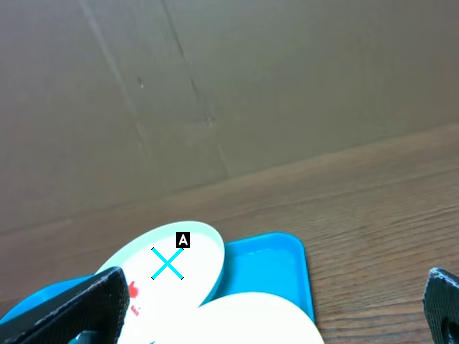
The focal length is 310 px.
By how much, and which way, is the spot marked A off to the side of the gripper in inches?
5.8 left
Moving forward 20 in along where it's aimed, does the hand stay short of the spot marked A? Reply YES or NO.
NO
